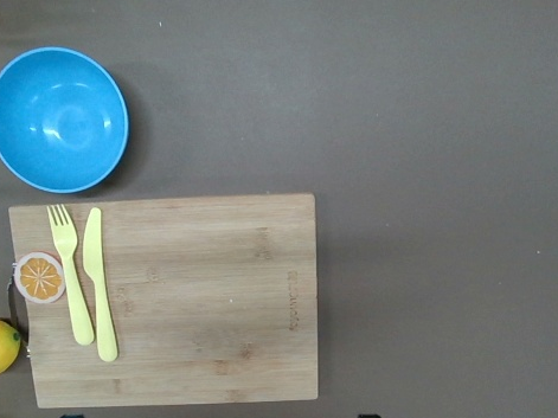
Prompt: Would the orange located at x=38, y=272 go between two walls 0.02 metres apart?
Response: No.

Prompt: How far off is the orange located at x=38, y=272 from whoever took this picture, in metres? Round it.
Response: 0.50 metres.

